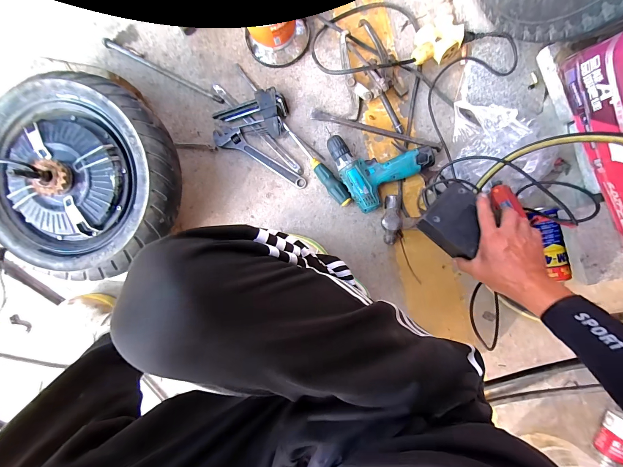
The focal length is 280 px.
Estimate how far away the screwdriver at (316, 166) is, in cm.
64.4
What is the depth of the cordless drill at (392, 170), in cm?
62.6
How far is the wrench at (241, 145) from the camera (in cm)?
65.6
